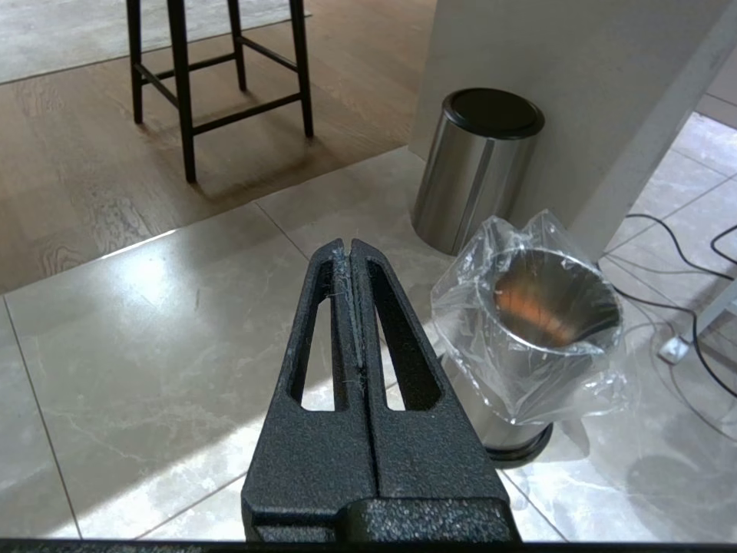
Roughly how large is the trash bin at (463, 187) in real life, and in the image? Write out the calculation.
Actual size ≈ 37.2 cm
Edge pixels: (439, 249), (502, 90)
Apparent size = √((502 - 439)² + (249 - 90)²) = 171 px
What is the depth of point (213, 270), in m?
1.147
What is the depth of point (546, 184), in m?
1.146
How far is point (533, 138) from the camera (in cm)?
98.6
